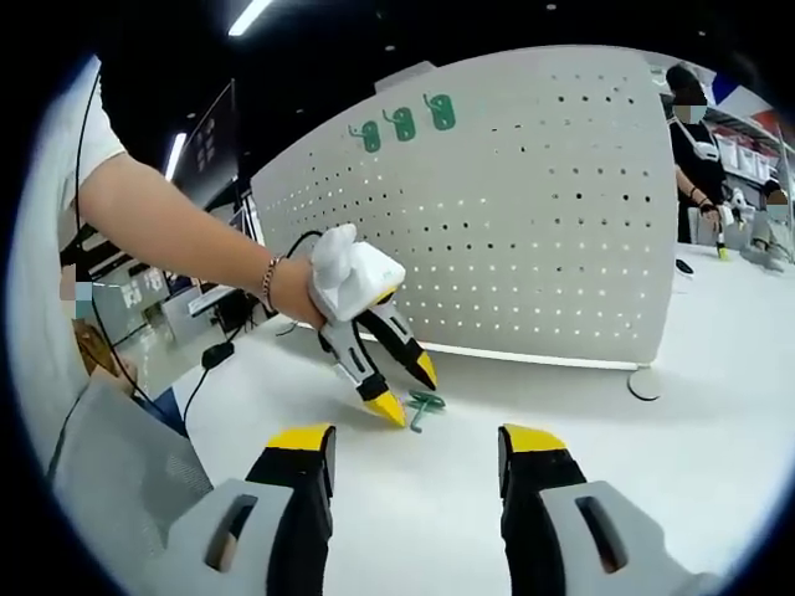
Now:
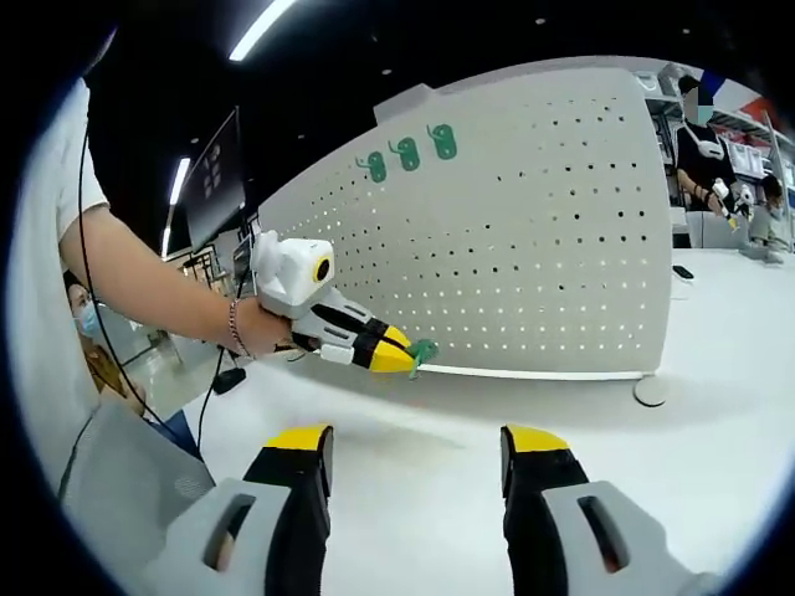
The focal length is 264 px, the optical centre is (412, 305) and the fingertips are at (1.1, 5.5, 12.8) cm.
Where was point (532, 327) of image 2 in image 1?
[526, 308]
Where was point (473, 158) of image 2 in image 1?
[472, 130]
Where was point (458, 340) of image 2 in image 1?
[449, 318]
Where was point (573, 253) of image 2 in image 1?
[573, 235]
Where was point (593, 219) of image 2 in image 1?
[596, 200]
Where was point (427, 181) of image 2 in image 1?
[423, 152]
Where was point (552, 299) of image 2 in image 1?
[548, 281]
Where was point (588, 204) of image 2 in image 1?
[591, 184]
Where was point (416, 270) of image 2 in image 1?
[408, 243]
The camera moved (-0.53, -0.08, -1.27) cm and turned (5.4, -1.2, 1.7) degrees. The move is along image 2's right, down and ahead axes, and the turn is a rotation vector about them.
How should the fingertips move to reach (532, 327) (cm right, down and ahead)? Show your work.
Match in image 1: (526, 308)
Lens distortion: small
With the camera's turn undone = (526, 308) rotated by (-5.4, 1.2, -1.7) degrees = (534, 330)
Disparity in y = 330 − 327 = 3 px, too small to triangulate
Estimated depth ≈ 30.0 cm
Right of the camera ≈ 14.7 cm
Down from the camera ≈ 2.7 cm
Offset = (right, down, depth) − fingertips = (14.7, 2.7, 30.0) − (1.1, 5.5, 12.8) = (13.6, -2.8, 17.2) cm
Between the fingers? no
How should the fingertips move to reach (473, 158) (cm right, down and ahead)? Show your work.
Match in image 1: (472, 130)
Lens distortion: too large to triangulate
Estimated depth ≈ 25.7 cm
Right of the camera ≈ 6.9 cm
Down from the camera ≈ -16.5 cm
Offset = (right, down, depth) − fingertips = (6.9, -16.5, 25.7) − (1.1, 5.5, 12.8) = (5.8, -22.0, 12.9) cm
Between the fingers? no
